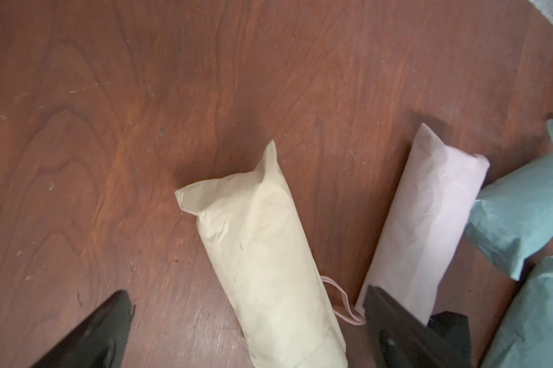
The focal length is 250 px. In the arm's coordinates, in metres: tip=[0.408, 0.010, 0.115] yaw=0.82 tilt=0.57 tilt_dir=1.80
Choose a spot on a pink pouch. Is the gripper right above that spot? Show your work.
Pink pouch: pixel (444, 174)
Going straight down, the gripper lands at: (217, 243)
Offset right in the image ≈ 0.196 m
Offset up in the image ≈ 0.034 m
Image right, in the arm's axes = (cos(yaw), sin(yaw)) = (cos(0.82), sin(0.82)) = (0.682, 0.731)
Image up, in the arm's axes = (-sin(yaw), cos(yaw)) = (-0.731, 0.682)
Move = offset right × image right + offset up × image up = 0.196 × (0.682, 0.731) + 0.034 × (-0.731, 0.682) = (0.109, 0.166) m
Target = tip + move = (0.408, 0.010) + (0.109, 0.166) = (0.517, 0.176) m
Distance to move = √(0.109² + 0.166²) = 0.199 m
Lined up (within 0.02 m)? 0.199 ≥ 0.02, so no
